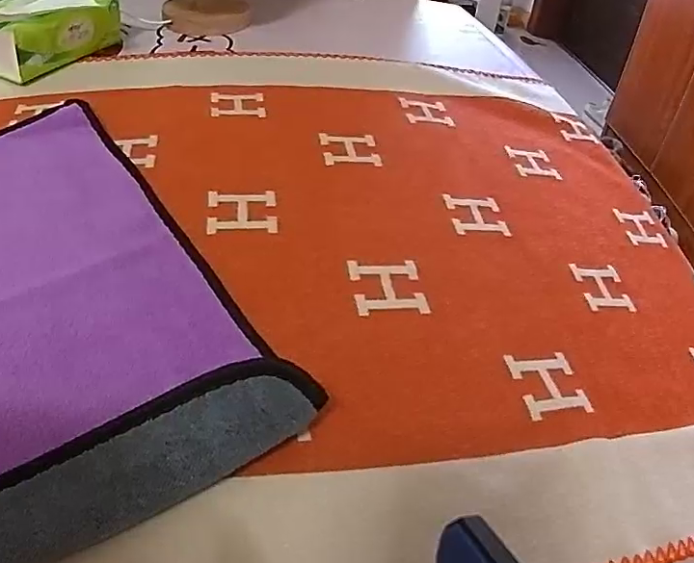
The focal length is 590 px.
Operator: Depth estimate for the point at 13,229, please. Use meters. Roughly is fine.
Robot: Roughly 0.33m
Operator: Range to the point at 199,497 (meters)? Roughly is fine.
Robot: Roughly 0.25m
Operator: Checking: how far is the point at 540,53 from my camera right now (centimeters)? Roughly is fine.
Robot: Roughly 292cm
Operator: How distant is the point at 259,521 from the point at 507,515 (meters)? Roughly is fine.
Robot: Roughly 0.12m
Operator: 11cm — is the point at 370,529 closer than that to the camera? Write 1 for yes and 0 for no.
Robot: 0
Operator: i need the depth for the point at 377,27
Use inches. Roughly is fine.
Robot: Roughly 27in
